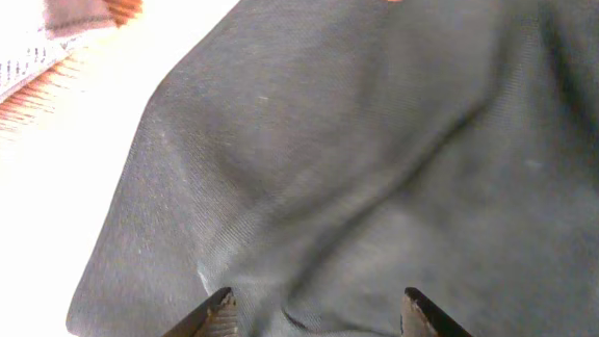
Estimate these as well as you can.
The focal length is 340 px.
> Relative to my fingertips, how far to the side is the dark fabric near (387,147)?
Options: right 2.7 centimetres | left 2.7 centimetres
right 2.7 centimetres
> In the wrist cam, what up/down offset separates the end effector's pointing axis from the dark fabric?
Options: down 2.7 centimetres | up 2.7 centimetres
up 2.7 centimetres
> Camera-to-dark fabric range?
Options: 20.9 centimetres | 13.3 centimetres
13.3 centimetres
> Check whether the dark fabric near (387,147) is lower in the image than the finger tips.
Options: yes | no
no
